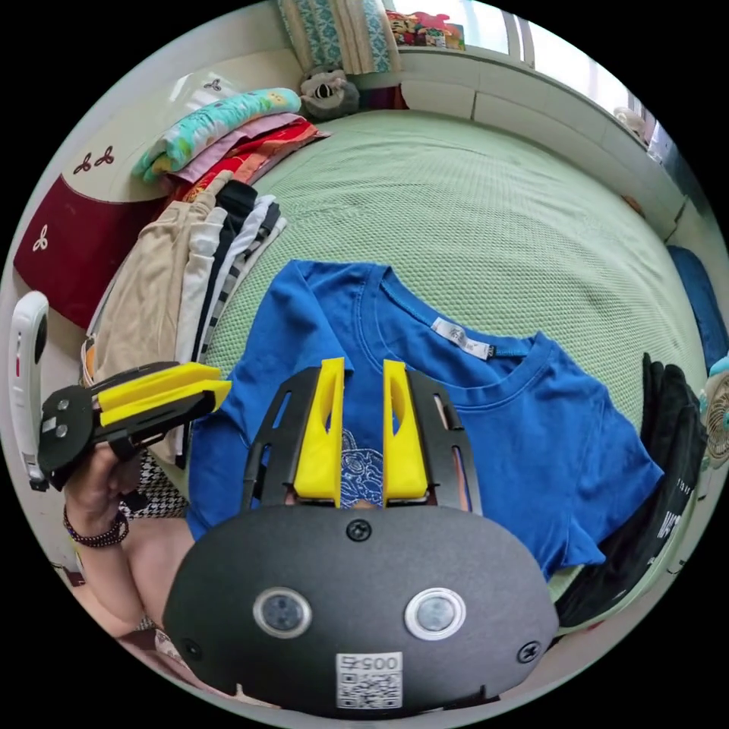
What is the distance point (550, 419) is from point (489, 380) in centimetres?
8.1

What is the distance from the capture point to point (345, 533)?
44mm

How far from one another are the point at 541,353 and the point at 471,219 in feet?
0.72

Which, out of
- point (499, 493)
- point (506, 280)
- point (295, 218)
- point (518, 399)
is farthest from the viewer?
point (295, 218)

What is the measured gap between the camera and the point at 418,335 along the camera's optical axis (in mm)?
206

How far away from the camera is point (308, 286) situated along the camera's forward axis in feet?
0.75

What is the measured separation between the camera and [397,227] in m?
0.26

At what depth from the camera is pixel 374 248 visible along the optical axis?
25.0 cm

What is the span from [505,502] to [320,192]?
0.54 meters

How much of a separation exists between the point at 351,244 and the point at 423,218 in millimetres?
115

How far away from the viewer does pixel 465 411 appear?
0.18m

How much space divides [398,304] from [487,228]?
198 millimetres

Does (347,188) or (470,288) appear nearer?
(470,288)

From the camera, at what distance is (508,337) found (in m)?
0.20

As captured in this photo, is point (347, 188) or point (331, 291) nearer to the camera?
point (331, 291)

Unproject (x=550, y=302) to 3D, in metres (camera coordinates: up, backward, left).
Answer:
(0.085, -0.201, -0.229)

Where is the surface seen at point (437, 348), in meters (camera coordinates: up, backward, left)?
(0.021, -0.200, -0.067)

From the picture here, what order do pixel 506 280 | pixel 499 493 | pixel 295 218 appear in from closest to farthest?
1. pixel 499 493
2. pixel 506 280
3. pixel 295 218

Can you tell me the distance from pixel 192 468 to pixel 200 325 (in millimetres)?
191

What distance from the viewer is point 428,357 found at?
20.0cm

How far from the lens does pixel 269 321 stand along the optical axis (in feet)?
0.72

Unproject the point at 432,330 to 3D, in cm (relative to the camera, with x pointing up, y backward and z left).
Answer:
(4.0, -20.6, -6.5)

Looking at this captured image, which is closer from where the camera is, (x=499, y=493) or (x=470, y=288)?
(x=499, y=493)
